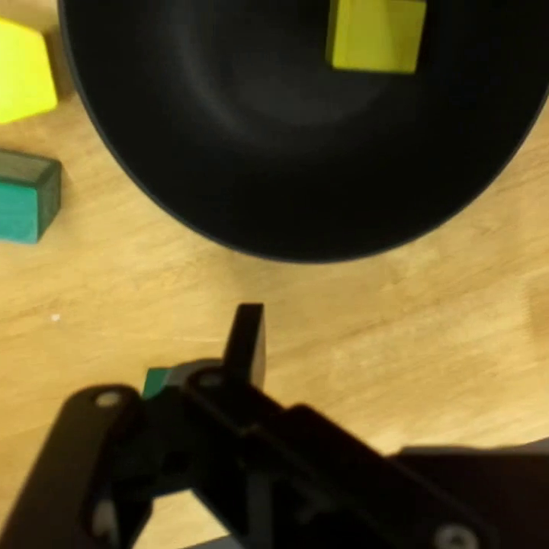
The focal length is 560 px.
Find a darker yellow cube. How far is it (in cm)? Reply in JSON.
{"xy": [381, 35], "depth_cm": 22.4}
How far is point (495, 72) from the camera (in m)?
0.223
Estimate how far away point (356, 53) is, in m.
0.226
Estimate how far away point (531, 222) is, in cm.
30.9
